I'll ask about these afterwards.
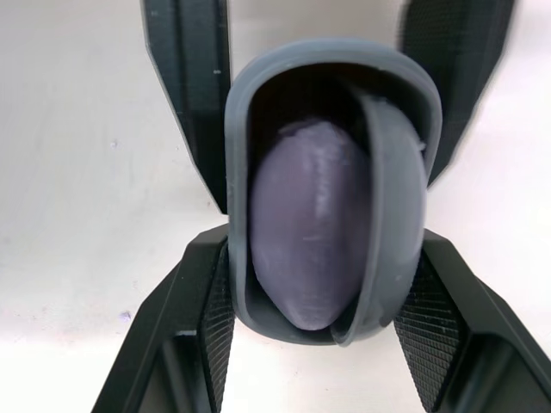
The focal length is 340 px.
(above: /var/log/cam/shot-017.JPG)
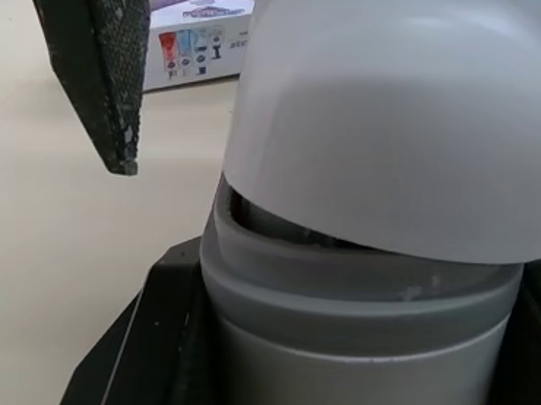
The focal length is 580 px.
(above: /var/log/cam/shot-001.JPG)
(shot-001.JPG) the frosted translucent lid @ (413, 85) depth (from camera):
5.6 centimetres
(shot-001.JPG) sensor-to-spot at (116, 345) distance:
6.6 centimetres
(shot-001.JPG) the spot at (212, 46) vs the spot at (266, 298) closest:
The spot at (266, 298)
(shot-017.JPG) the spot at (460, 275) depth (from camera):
6.5 centimetres
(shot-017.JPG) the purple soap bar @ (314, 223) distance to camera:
5.8 centimetres
